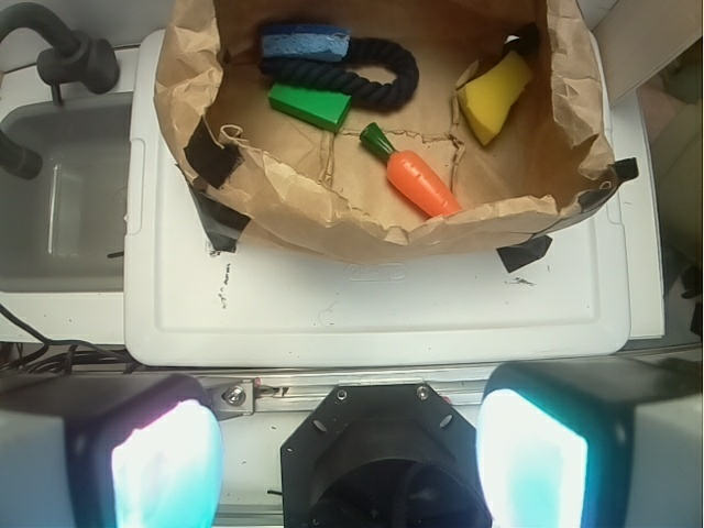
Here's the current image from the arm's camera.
> Looking at this photo, what's the depth of the white lid at pixel column 375, row 309? Roughly is fine. Tell me briefly.
Depth: 29 cm.
> In this picture, how far from the camera is the point at column 238, row 34? Roughly is fine. Tell me briefly.
27 cm, roughly.
> What distance separates the point at column 156, row 212 from the camera? Roughly is fine. Tell me briefly.
Somewhere near 30 cm.
